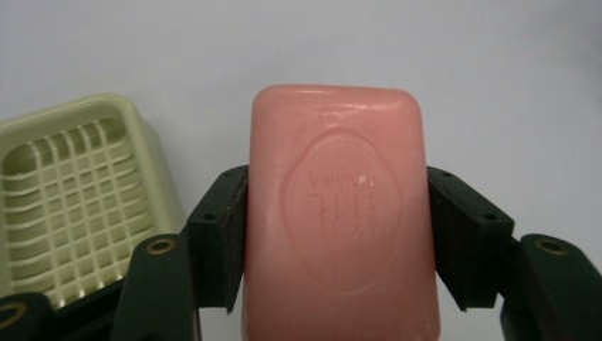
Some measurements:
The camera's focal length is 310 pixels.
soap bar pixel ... (341, 213)
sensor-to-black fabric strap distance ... Not in frame
